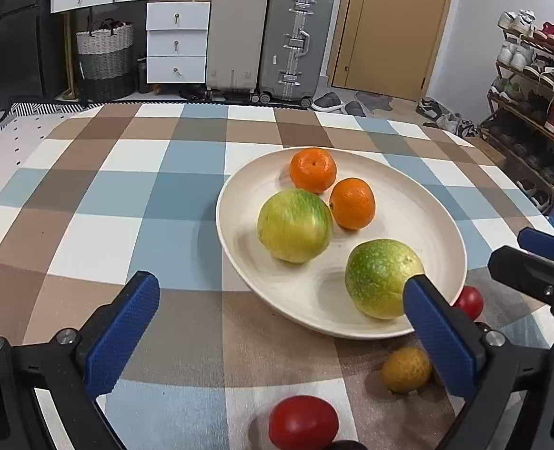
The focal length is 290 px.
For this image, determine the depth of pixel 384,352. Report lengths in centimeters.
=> 18.7 cm
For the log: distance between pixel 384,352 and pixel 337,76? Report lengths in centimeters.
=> 262.8 cm
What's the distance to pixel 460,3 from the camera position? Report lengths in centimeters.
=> 181.6 cm
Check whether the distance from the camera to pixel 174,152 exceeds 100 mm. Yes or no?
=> yes
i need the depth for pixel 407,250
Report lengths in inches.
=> 7.2 in
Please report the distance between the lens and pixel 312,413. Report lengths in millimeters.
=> 126 mm
